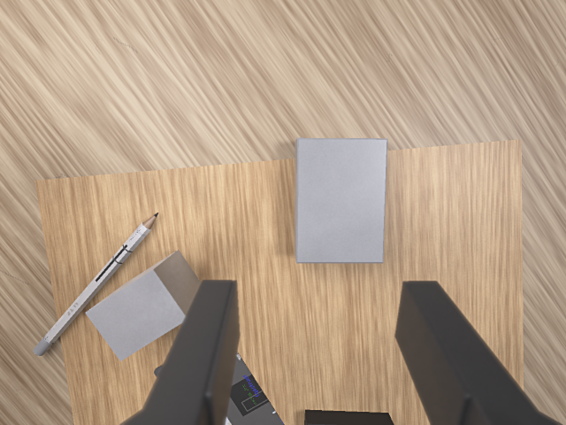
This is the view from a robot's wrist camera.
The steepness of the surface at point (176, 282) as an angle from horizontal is 90°.
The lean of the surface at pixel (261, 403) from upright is 90°.
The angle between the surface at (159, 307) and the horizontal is 0°.
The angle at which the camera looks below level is 83°.
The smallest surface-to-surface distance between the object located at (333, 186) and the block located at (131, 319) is 2.4 inches.
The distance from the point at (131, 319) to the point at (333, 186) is 5.0 inches.
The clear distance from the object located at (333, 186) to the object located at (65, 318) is 3.3 inches.
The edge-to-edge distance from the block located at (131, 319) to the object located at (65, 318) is 0.3 inches.
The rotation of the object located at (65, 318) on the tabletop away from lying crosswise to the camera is 48°.
